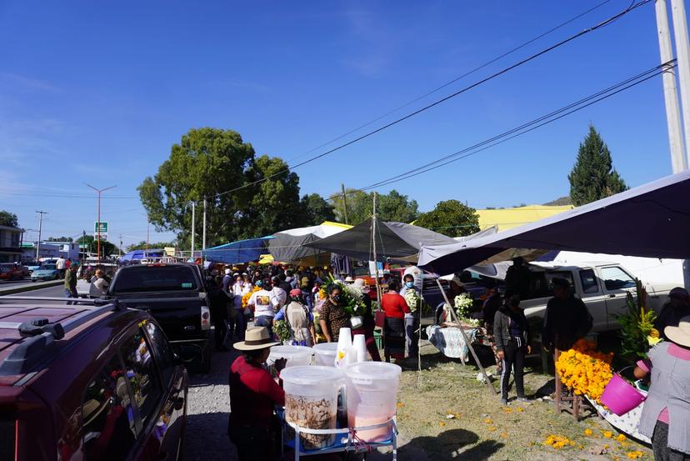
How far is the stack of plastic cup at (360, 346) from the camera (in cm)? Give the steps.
Endpoints: (356, 334), (362, 362)
Physical size ≈ 26.1 cm
Size in the image = sqrt((362 - 356)^2 + (362 - 334)^2) = 29 px
Focal length ≈ 470 px
Distance = focal length * physical size / size in the image = 470 * 26.1 / 29 = 423.0 cm
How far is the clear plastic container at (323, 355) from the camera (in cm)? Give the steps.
Endpoints: (313, 354), (336, 354)
Physical size ≈ 22.8 cm
Size in the image = 336 - 313 = 23 px
Distance = focal length * physical size / size in the image = 470 * 22.8 / 23 = 465.9 cm
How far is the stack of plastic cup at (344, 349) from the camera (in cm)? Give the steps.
Endpoints: (342, 327), (345, 365)
Physical size ≈ 35.1 cm
Size in the image = sqrt((345 - 342)^2 + (365 - 327)^2) = 38 px
Distance = focal length * physical size / size in the image = 470 * 35.1 / 38 = 434.1 cm
